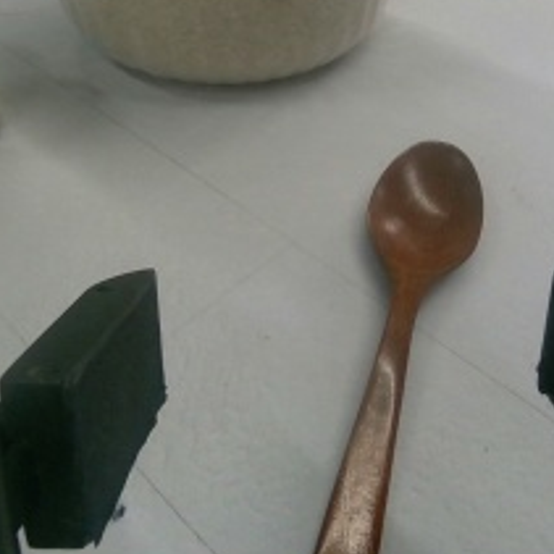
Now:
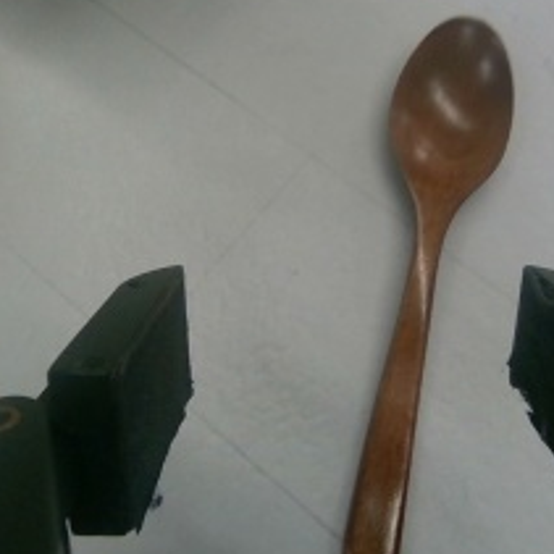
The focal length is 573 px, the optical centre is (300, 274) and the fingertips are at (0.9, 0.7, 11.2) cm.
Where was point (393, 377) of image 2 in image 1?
[363, 436]
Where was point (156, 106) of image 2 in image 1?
[153, 196]
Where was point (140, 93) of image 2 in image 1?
[141, 186]
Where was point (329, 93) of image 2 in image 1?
[314, 197]
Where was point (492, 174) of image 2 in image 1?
[466, 261]
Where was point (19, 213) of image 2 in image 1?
[1, 268]
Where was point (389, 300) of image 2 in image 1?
[361, 369]
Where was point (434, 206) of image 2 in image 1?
[409, 278]
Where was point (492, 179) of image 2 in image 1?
[466, 268]
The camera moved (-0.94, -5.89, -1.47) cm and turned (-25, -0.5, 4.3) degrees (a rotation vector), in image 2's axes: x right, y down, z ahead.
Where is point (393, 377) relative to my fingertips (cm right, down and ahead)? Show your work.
Same point in image 1: (363, 436)
Lens distortion: small
Without the rotation = (363, 436) rotated by (25, 0.5, -4.3) degrees = (369, 176)
Parallax in y = 176 − 377 = -201 px
Pixels from centre = 176 − 274 = -98 px
Depth = (focal length × move down − pixels from centre × move ahead) ÷ parallax = (573 × (-5.89) − (-98) × (-1.47)) ÷ (-201) = (-3374.97 − 144.06) ÷ (-201) = -3519.03 ÷ (-201) = 17.5 cm
Right of the camera = (x − centre x) × depth ÷ focal length = (393 − 300) × 17.5 ÷ 573 = 2.8 cm
Down from the camera = (y − centre y) × depth ÷ focal length = (377 − 274) × 17.5 ÷ 573 = 3.1 cm
From the fingertips = (right, down, depth) − fingertips = (2.8, 3.1, 17.5) − (0.9, 0.7, 11.2) = (1.9, 2.4, 6.3) cm
If I closed now, would that point be between the fingertips? no
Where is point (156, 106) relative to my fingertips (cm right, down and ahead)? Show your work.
Same point in image 1: (153, 196)
Lens distortion: small
Without the rotation = (153, 196) rotated by (25, 0.5, -4.3) degrees = (117, -79)
Parallax in y = -79 − 106 = -185 px
Pixels from centre = -79 − 274 = -353 px
Depth = (focal length × move down − pixels from centre × move ahead) ÷ parallax = (573 × (-5.89) − (-353) × (-1.47)) ÷ (-185) = (-3374.97 − 518.91) ÷ (-185) = -3893.88 ÷ (-185) = 21.0 cm
Right of the camera = (x − centre x) × depth ÷ focal length = (156 − 300) × 21.0 ÷ 573 = -5.3 cm
Down from the camera = (y − centre y) × depth ÷ focal length = (106 − 274) × 21.0 ÷ 573 = -6.2 cm
From the fingertips = (right, down, depth) − fingertips = (-5.3, -6.2, 21.0) − (0.9, 0.7, 11.2) = (-6.2, -6.9, 9.8) cm
If I closed now, would that point be between the fingertips? no
